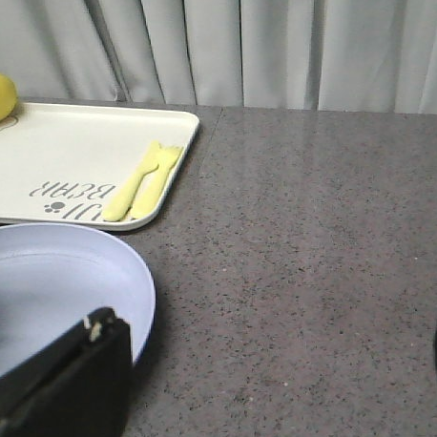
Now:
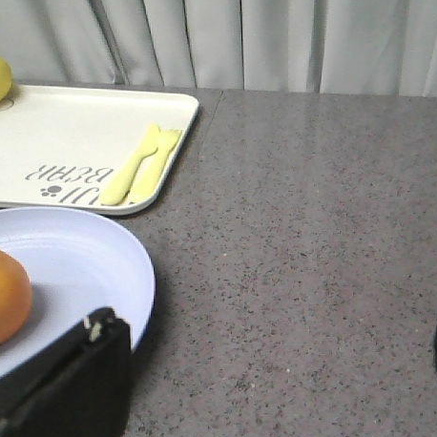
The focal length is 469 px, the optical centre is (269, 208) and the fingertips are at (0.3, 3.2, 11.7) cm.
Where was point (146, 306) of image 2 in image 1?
[146, 321]
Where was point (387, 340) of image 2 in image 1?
[383, 353]
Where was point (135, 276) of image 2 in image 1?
[136, 291]
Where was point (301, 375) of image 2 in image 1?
[298, 388]
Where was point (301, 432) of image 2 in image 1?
out of view
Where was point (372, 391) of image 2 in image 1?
[368, 404]
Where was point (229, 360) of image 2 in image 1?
[228, 374]
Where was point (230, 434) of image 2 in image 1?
out of view
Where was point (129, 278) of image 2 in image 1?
[130, 292]
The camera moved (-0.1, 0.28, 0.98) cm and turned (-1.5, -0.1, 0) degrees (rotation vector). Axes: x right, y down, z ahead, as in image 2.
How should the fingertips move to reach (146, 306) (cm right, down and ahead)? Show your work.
In image 1: (146, 321)
Lens distortion: small
Without the rotation = (146, 321) rotated by (1.5, 0.1, 0) degrees = (148, 308)
Shift in x = 148 − 146 = 2 px, too small to triangulate
Depth by eye ≈ 31.8 cm
Right of the camera = (x − centre x) × depth ÷ focal length = (146 − 269) × 31.8 ÷ 469 = -8.3 cm
Down from the camera = (y − centre y) × depth ÷ focal length = (306 − 208) × 31.8 ÷ 469 = 6.6 cm
From the fingertips = (right, down, depth) − fingertips = (-8.3, 6.6, 31.8) − (0.3, 3.2, 11.7) = (-8.6, 3.4, 20.1) cm
Between the fingers? no
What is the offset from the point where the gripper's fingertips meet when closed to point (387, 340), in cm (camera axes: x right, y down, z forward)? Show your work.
In image 1: (383, 353)
Lens distortion: small
Without the rotation = (383, 353) rotated by (1.5, 0.1, 0) degrees = (383, 340)
Shift in x = 383 − 387 = -4 px, too small to triangulate
Depth by eye ≈ 33.3 cm
Right of the camera = (x − centre x) × depth ÷ focal length = (387 − 269) × 33.3 ÷ 469 = 8.4 cm
Down from the camera = (y − centre y) × depth ÷ focal length = (340 − 208) × 33.3 ÷ 469 = 9.4 cm
From the fingertips = (right, down, depth) − fingertips = (8.4, 9.4, 33.3) − (0.3, 3.2, 11.7) = (8.1, 6.2, 21.6) cm
Between the fingers? no
